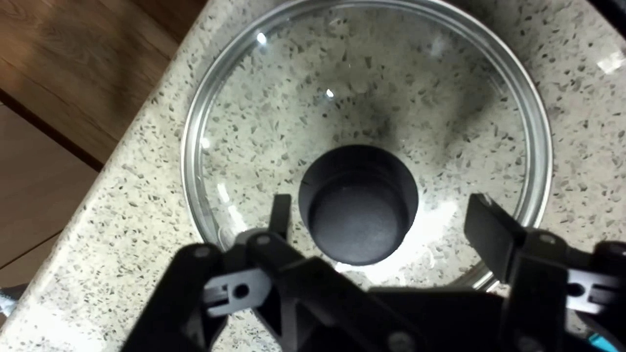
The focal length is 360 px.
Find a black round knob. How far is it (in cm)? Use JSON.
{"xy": [357, 197], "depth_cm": 14.2}
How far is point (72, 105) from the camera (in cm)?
111.9
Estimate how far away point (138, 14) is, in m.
1.011
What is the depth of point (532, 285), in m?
0.090
